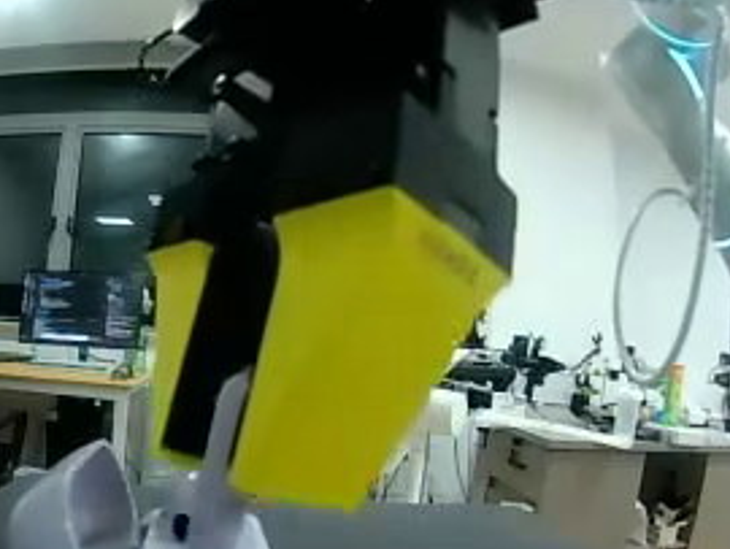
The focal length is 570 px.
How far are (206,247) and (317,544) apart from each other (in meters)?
0.508

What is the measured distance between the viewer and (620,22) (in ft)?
7.971

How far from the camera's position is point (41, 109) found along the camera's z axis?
2.904 meters

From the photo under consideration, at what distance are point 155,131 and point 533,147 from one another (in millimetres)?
2126

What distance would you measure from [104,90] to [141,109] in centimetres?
27.5

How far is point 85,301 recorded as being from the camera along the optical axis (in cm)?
236.3

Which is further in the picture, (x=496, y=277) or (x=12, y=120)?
(x=12, y=120)

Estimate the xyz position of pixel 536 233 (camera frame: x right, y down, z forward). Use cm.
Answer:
(96.0, -24.5, 306.3)

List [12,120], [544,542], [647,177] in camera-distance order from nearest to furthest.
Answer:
[544,542], [12,120], [647,177]

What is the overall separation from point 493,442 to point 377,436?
1.825m

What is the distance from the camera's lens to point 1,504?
1.560 ft

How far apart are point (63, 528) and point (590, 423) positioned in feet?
6.221

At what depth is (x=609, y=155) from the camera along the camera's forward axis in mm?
3197

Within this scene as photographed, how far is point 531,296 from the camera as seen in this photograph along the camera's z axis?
118.66 inches

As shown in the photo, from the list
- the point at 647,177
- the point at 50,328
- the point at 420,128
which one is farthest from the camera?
the point at 647,177

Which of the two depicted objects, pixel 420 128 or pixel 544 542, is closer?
pixel 420 128

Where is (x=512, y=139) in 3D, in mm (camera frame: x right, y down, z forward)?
(860, -768, 3105)

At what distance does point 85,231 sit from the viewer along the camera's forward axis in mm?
2880

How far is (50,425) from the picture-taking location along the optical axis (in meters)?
2.013

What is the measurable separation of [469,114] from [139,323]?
8.375ft

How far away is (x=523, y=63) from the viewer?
3.070 m

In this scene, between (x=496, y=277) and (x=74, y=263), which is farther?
(x=74, y=263)

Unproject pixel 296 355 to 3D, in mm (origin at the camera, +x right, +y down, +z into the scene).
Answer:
(-8, 9, 63)
